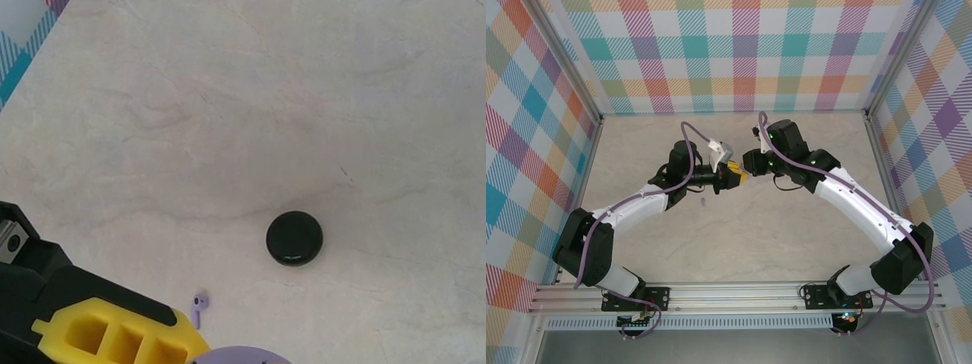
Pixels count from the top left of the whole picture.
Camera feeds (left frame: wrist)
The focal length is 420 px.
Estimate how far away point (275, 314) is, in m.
0.36
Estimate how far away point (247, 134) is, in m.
0.43
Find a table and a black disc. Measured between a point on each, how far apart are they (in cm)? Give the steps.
Table: at (388, 101), depth: about 38.8 cm
Black disc: at (295, 236), depth: about 36.1 cm
Offset across the image: about 15.6 cm
Depth offset = 38.8 - 36.1 = 2.7 cm
Straight-line distance = sqrt(offset across the image^2 + depth offset^2) = sqrt(15.6^2 + 2.7^2) = 15.8 cm
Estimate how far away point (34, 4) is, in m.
0.67
